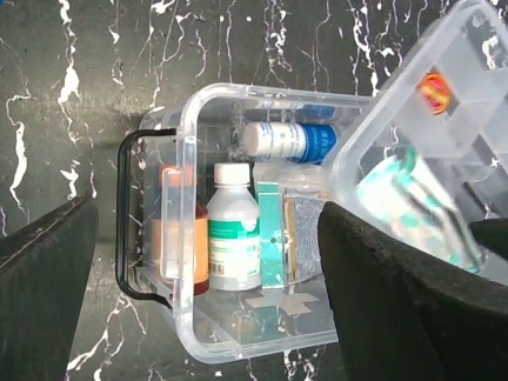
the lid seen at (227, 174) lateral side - Right.
